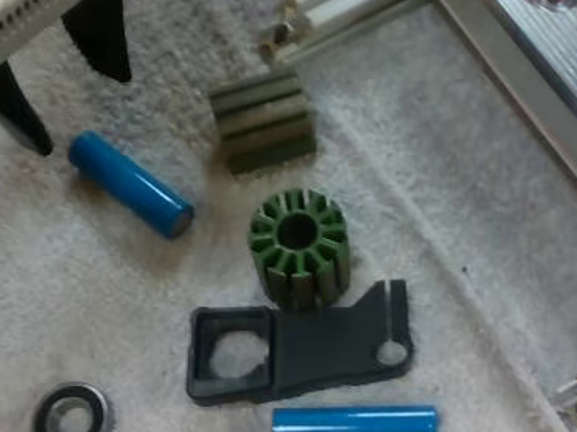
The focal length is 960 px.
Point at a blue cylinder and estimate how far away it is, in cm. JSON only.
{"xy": [124, 179], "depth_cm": 42.3}
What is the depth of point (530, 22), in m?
0.398
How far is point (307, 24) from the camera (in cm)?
44.9
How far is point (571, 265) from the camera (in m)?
0.406
